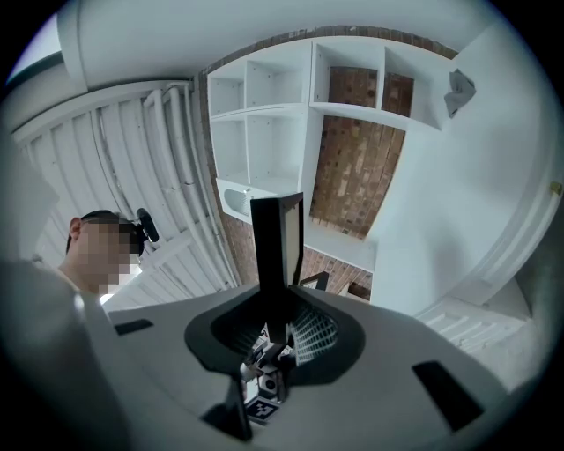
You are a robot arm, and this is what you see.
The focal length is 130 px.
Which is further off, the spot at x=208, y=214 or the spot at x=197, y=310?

spot at x=208, y=214

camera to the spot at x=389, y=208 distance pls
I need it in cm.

63.2

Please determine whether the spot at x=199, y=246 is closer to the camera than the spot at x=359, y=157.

No.

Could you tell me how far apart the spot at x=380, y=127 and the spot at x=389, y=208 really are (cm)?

44.7

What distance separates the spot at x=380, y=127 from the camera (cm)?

51.5

